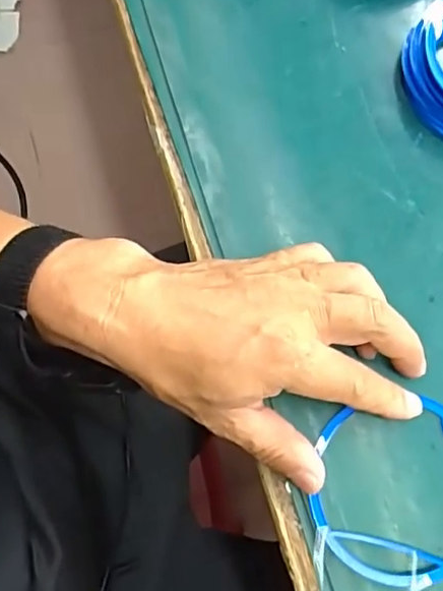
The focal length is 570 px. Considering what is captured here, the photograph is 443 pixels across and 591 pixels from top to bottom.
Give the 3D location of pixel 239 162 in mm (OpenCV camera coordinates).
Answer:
(11, -79, 342)

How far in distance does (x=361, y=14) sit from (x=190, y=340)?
255 mm

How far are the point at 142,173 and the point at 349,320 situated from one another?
2.656 feet

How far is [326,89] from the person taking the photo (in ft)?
1.162

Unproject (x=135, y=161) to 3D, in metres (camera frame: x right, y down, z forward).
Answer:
(-0.146, -0.232, 1.014)

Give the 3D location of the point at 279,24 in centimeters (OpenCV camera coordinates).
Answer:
(3.8, -17.3, 36.7)

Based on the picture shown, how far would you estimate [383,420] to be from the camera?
0.982ft

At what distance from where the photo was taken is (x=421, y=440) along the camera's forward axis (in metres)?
0.297

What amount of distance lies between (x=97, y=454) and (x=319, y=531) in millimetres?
234

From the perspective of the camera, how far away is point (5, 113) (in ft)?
3.607

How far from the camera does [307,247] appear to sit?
1.002 feet

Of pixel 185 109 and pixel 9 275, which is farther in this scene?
pixel 185 109

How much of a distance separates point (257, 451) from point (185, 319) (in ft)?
0.248

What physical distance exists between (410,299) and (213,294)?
0.120m

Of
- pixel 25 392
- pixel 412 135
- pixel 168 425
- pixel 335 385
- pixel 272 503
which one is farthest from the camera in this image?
pixel 168 425

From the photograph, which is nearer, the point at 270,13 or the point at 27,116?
the point at 270,13

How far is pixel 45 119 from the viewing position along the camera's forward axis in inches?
41.65

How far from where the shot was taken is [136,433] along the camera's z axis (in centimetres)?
50.1

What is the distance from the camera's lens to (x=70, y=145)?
1.042 metres

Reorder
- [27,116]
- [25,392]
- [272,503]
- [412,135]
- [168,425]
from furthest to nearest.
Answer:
[27,116]
[168,425]
[25,392]
[412,135]
[272,503]

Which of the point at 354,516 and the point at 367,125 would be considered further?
the point at 367,125

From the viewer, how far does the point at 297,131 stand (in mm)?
346

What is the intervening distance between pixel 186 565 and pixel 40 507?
22.9cm
